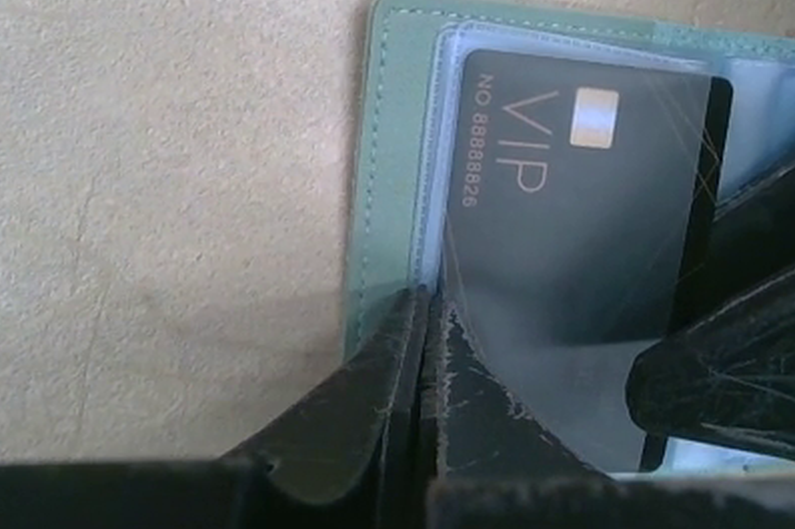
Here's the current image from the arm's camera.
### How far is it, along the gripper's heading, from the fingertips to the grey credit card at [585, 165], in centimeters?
2.2

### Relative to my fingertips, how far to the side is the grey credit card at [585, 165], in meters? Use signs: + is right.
0.030

